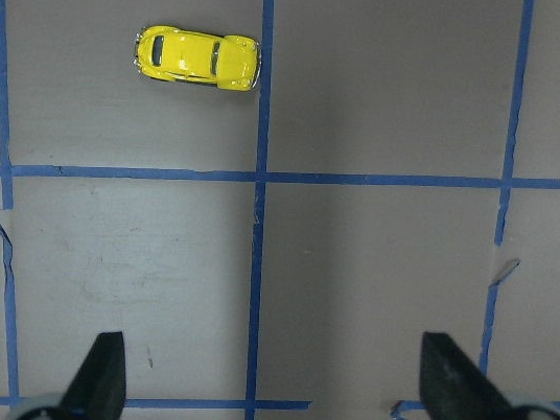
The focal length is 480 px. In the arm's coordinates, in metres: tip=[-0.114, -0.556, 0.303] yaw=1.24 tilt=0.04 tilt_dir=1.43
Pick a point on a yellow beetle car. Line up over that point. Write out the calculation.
Yellow beetle car: at (169, 53)
Where the gripper would land: (234, 196)
Error right in the picture ≈ -0.055 m
Error up in the picture ≈ 0.132 m
Picture right, in the arm's axes = (cos(yaw), sin(yaw)) = (cos(1.24), sin(1.24)) = (0.325, 0.946)
Picture up, in the arm's axes = (-sin(yaw), cos(yaw)) = (-0.946, 0.325)
Move = error right × picture right + error up × picture up = -0.055 × (0.325, 0.946) + 0.132 × (-0.946, 0.325) = (-0.143, -0.009) m
New position = tip + move = (-0.114, -0.556) + (-0.143, -0.009) = (-0.257, -0.565) m
Length of the move = √((-0.143)² + (-0.009)²) = 0.143 m
Lined up before moving (within 0.02 m)? 0.143 ≥ 0.02, so no
